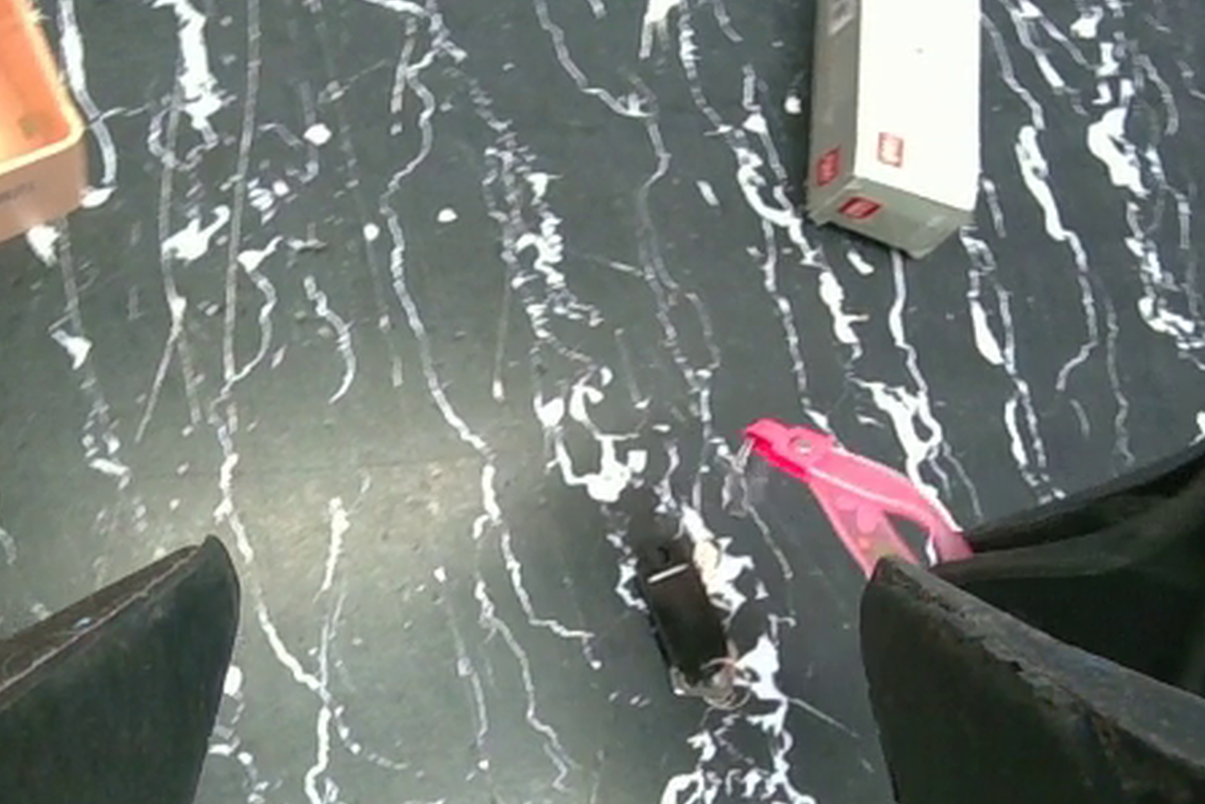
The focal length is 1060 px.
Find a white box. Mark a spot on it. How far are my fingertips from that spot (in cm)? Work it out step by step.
Where the fingertips would meet: pixel (542, 576), depth ≈ 14.9 cm
White box: pixel (893, 152), depth ≈ 38.2 cm
Ahead = object depth - fingertip depth = 38.2 - 14.9 = 23.3 cm
Right of the fingertips ≈ 12.5 cm
Down from the fingertips ≈ -12.4 cm
Distance = √(ahead² + right² + down²) = √(23.3² + 12.5² + (-12.4)²) = 29.2 cm
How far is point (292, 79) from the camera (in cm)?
34.3
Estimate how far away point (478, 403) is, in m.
0.344
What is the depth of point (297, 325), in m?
0.328
